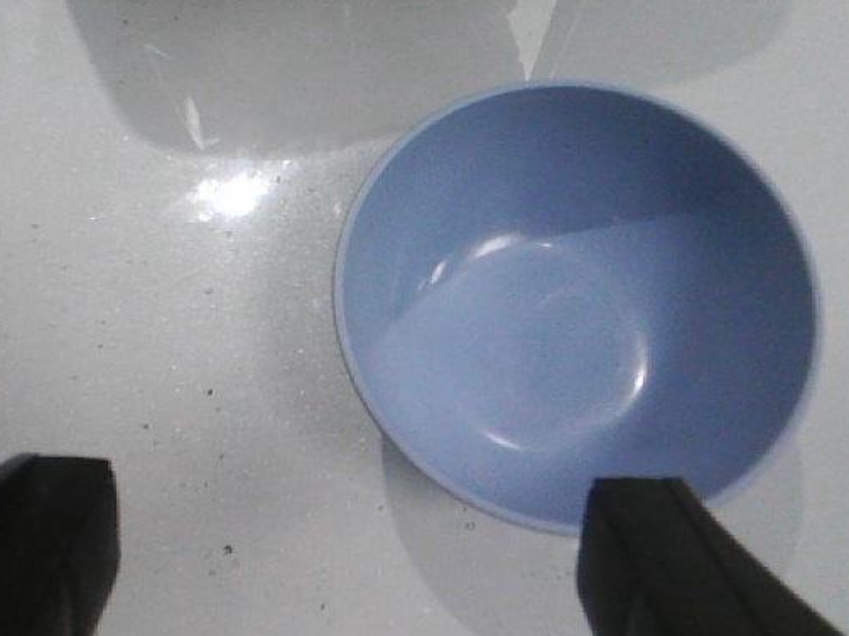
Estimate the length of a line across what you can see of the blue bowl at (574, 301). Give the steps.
Actual size ≈ 13.4 cm
Edges: (345, 357), (803, 247)
Size in pixels = √((803 − 345)² + (357 − 247)²) = 471 px
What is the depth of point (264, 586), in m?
0.26
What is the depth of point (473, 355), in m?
0.28
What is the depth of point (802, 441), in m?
0.27
